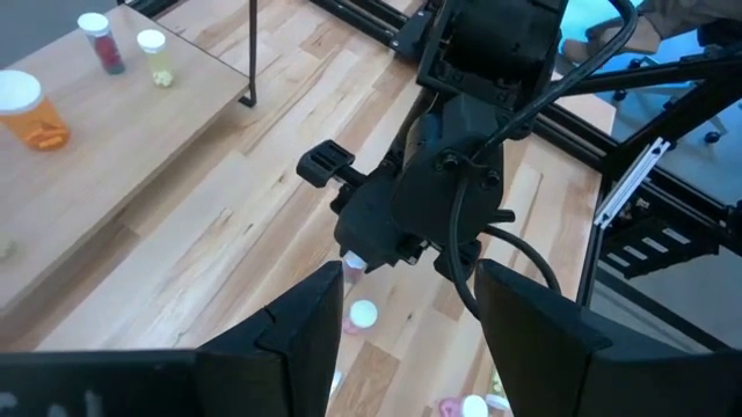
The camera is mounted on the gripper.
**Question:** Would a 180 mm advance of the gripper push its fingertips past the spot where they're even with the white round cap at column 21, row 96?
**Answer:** no

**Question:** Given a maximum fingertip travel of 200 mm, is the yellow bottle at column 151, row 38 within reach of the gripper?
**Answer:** no

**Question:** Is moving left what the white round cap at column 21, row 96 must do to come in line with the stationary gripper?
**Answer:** no

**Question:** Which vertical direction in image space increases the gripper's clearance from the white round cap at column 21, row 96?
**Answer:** down

